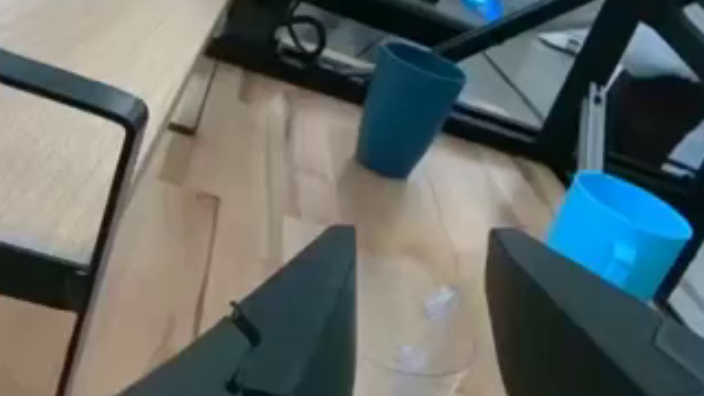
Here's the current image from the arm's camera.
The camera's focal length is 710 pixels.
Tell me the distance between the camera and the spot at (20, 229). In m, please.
Approximately 0.146 meters.
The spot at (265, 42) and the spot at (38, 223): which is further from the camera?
The spot at (265, 42).
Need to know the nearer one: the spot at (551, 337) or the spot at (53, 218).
The spot at (551, 337).
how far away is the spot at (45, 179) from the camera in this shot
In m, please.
Approximately 0.161 meters.
